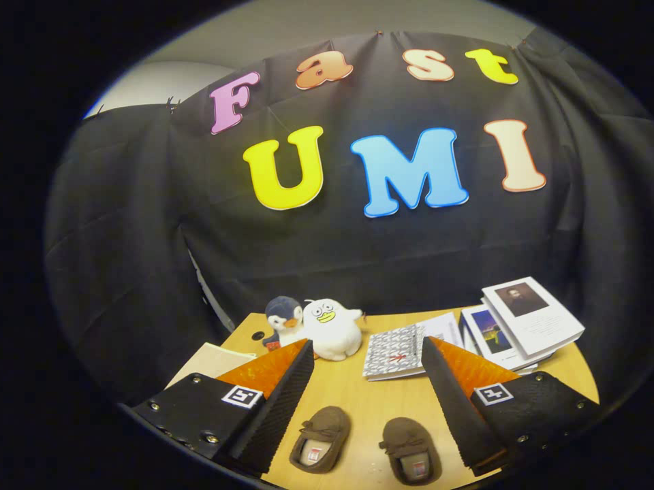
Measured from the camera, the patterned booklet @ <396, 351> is 0.449 m away.
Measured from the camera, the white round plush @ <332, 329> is 0.524 m away.
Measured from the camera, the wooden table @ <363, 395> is 0.399 m away.
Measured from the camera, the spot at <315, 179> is 0.723 m away.
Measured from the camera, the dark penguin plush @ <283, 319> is 0.530 m away.
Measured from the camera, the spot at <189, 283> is 1.012 m away.
